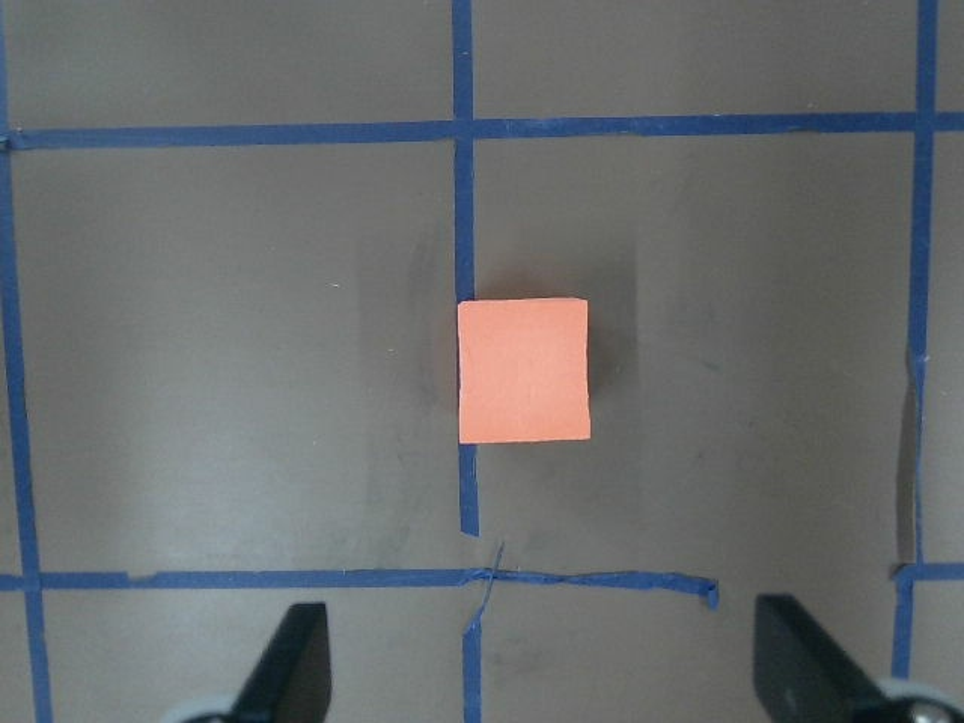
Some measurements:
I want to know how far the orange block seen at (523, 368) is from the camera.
31.5 centimetres
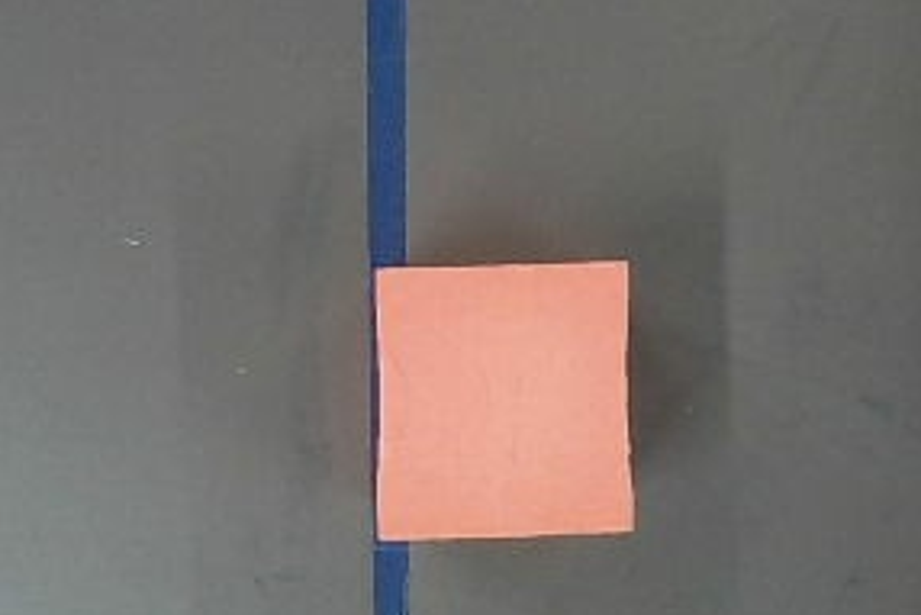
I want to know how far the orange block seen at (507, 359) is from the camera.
34.4 centimetres
